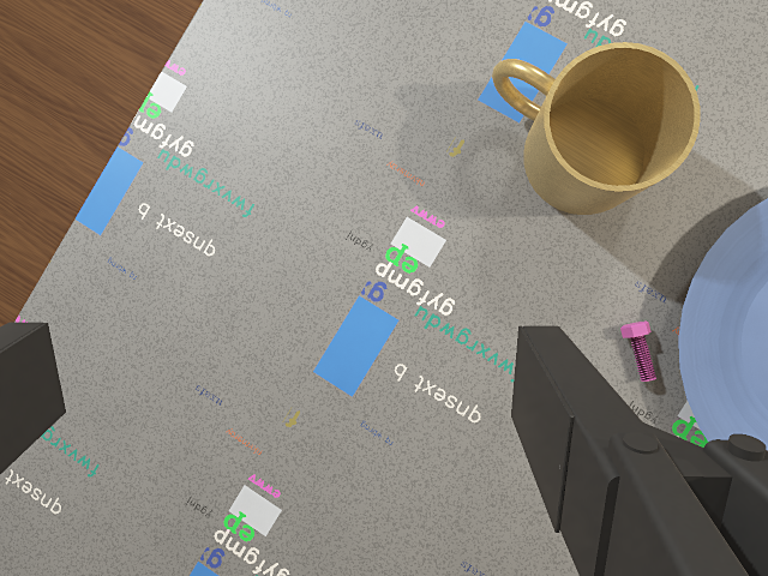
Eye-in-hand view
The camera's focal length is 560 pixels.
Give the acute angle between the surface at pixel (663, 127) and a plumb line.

Approximately 0°.

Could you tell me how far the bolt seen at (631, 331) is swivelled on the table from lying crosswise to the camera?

Approximately 77°.

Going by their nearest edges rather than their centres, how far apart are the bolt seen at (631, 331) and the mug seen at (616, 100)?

Approximately 7.6 cm.

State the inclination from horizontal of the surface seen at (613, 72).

Approximately 90°.

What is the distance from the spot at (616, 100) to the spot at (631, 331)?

Approximately 15.1 cm.

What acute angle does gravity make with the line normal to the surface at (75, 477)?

Approximately 0°.

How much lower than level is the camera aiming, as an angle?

Approximately 84°.

